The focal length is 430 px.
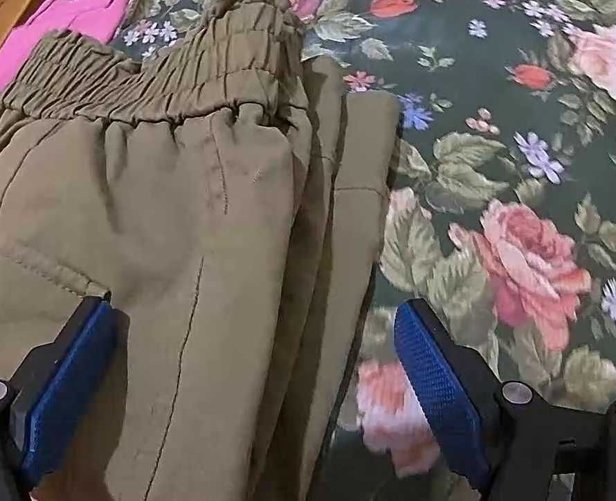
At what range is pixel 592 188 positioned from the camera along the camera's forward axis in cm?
15.7

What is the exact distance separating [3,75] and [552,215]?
18.07 inches

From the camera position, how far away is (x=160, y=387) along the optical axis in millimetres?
99

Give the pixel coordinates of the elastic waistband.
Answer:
[156,85]

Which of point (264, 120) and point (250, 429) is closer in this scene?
point (250, 429)

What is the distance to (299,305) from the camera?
0.120 meters

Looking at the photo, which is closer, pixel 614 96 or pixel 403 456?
pixel 403 456

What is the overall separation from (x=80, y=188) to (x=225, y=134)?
0.053 metres

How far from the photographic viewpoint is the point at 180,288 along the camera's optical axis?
11.4 cm

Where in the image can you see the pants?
(162, 265)

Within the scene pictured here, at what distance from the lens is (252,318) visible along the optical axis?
0.107 meters

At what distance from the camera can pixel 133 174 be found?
0.134 m

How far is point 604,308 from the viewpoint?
0.129 m

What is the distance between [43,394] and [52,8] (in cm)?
48.2

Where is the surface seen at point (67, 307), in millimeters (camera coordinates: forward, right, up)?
(111, -70, -19)

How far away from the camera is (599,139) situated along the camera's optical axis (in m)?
0.164

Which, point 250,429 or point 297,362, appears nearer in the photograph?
point 250,429

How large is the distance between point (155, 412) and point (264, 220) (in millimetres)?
60

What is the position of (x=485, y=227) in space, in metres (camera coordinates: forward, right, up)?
(0.146, 0.065, 0.007)
